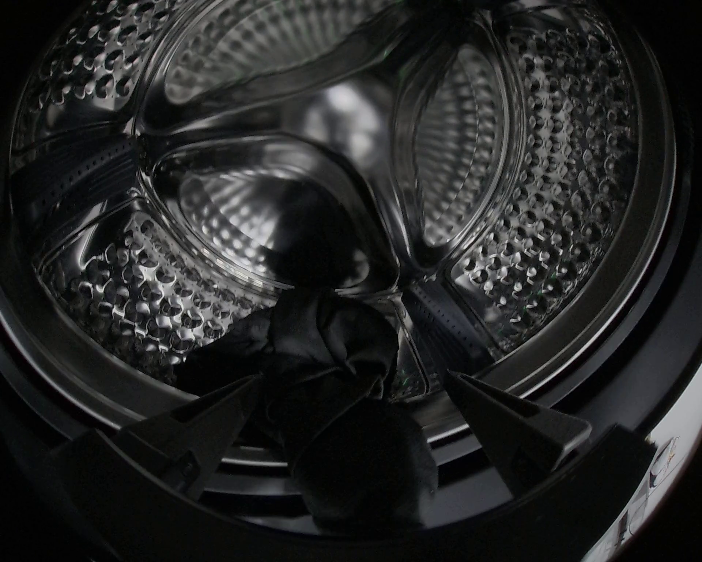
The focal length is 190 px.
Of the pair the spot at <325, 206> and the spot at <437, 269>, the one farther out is the spot at <437, 269>.
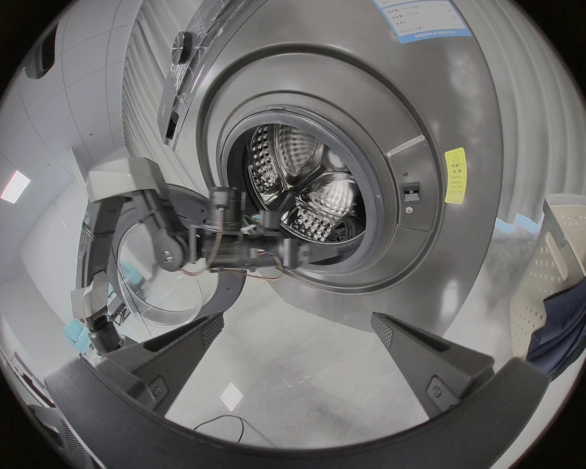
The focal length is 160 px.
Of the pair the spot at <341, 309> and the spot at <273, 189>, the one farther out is the spot at <273, 189>.
